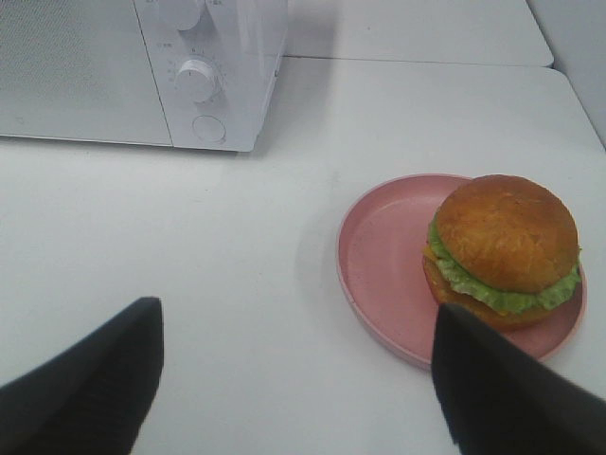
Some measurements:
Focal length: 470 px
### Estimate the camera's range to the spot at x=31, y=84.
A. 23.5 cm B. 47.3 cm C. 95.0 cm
B

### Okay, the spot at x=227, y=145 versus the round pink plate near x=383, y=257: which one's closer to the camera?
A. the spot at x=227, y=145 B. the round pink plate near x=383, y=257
B

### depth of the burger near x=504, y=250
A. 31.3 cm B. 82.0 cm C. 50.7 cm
A

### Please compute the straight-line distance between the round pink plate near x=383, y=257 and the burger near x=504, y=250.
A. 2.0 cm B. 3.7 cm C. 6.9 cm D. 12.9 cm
D

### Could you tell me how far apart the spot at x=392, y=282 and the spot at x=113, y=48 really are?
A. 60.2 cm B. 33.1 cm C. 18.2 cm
B

